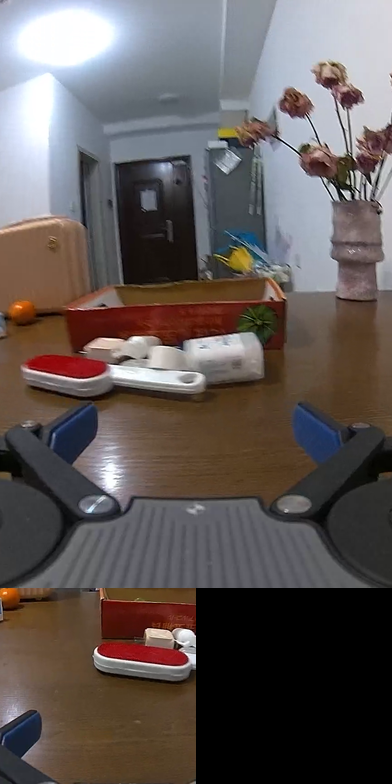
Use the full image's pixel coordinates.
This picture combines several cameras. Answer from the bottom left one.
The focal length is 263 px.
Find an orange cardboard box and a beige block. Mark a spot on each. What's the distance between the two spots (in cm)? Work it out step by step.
Orange cardboard box: at (179, 618), depth ≈ 46.1 cm
Beige block: at (157, 638), depth ≈ 39.1 cm
Offset in the image plane ≈ 6.1 cm
Depth offset = 46.1 − 39.1 = 7.0 cm
Total distance = √(offset in the image plane² + depth offset²) = √(6.1² + 7.0²) = 9.3 cm
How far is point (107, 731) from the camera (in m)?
0.247
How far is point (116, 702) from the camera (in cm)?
29.3
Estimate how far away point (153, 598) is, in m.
0.671
